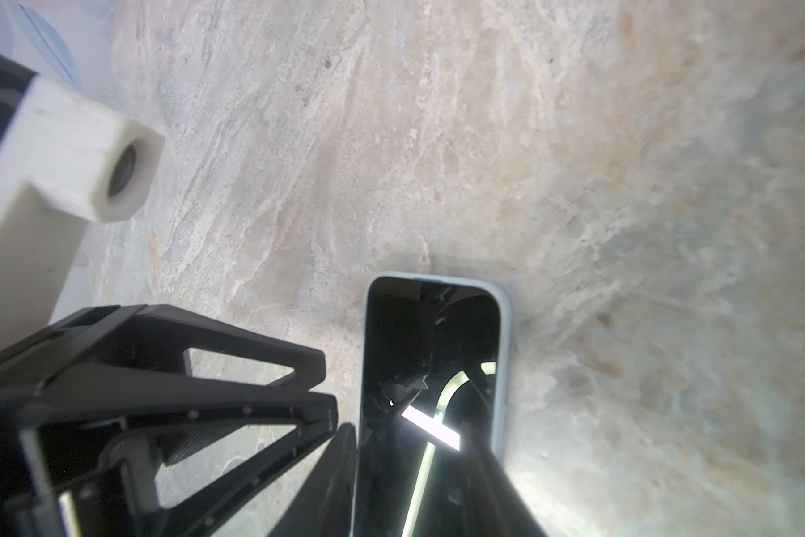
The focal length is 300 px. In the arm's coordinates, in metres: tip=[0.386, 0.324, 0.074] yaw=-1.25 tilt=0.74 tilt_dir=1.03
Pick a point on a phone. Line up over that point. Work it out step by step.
Phone: pixel (436, 332)
Spot straight below the gripper: (459, 393)
Offset right in the image ≈ -0.009 m
Offset up in the image ≈ 0.026 m
Image right, in the arm's axes = (cos(yaw), sin(yaw)) = (cos(-1.25), sin(-1.25)) = (0.315, -0.949)
Image up, in the arm's axes = (-sin(yaw), cos(yaw)) = (0.949, 0.315)
Move = offset right · image right + offset up · image up = -0.009 · (0.315, -0.949) + 0.026 · (0.949, 0.315) = (0.022, 0.017) m
Target = tip + move = (0.386, 0.324) + (0.022, 0.017) = (0.408, 0.341) m
Length of the move = √(0.022² + 0.017²) = 0.028 m
Lined up to begin with (within 0.02 m)? 0.028 ≥ 0.02, so no
